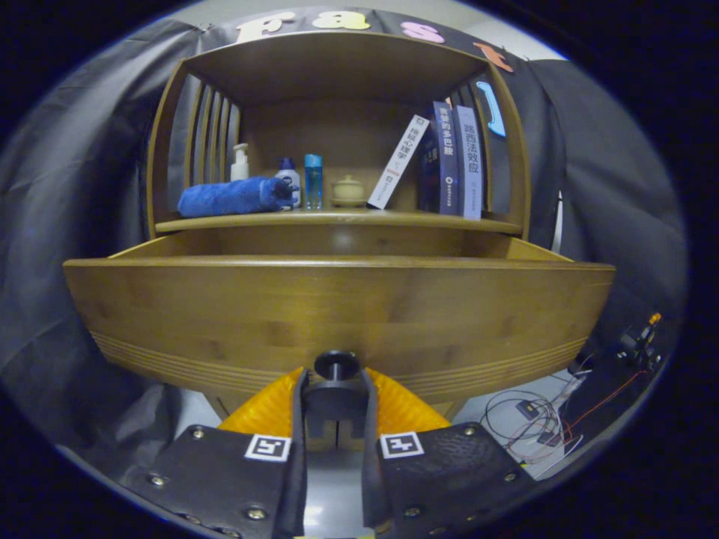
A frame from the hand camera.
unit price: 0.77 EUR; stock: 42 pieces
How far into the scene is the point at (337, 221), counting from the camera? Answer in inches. 10.5 in.
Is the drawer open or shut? The drawer is open.
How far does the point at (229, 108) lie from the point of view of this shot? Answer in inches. It's about 16.0 in away.
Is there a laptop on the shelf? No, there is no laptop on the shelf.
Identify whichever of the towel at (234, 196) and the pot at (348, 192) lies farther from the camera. Probably the pot.
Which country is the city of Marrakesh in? Marrakesh is in Morocco.
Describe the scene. A gripper with orange and black fingers is at the knob of a wooden drawer. Above the drawer, a shelf holds a rolled blue cloth, some bottles, a small lidded pot and several books. Dark fabric hangs around the cabinet, and colourful letters are fixed above it.
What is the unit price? The unit price is 0.77 EUR.
